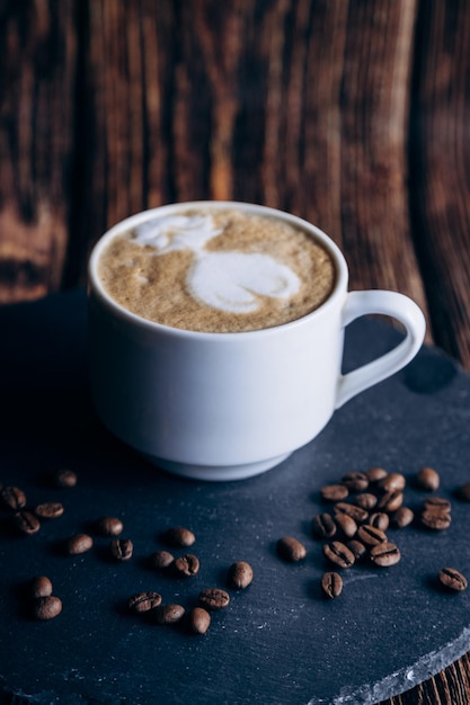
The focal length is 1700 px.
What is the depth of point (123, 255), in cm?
57.7
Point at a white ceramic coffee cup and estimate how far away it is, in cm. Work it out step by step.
Position in the image: (231, 371)
Edges: (94, 391), (420, 344)
Apparent span = sqrt((420 - 94)^2 + (391 - 344)^2) = 329 px
True span ≈ 10.8 cm
Depth = focal length * true span / apparent span = 1700 * 10.8 / 329 = 55.8 cm
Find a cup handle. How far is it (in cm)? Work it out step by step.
Position in the image: (391, 357)
Edges: (338, 408), (399, 294)
Apparent span = sqrt((399 - 338)^2 + (408 - 294)^2) = 129 px
True span ≈ 4.3 cm
Depth = focal length * true span / apparent span = 1700 * 4.3 / 129 = 56.7 cm
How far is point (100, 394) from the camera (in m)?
0.57
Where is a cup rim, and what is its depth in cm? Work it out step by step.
Position in the image: (214, 205)
Edges: (88, 268), (345, 266)
Apparent span = sqrt((345 - 88)^2 + (268 - 266)^2) = 257 px
True span ≈ 8.7 cm
Depth = focal length * true span / apparent span = 1700 * 8.7 / 257 = 57.5 cm
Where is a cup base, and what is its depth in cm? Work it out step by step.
Position in the image: (216, 469)
Edges: (150, 462), (290, 454)
Apparent span = sqrt((290 - 150)^2 + (462 - 454)^2) = 140 px
True span ≈ 4.8 cm
Depth = focal length * true span / apparent span = 1700 * 4.8 / 140 = 58.3 cm
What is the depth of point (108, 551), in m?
0.55
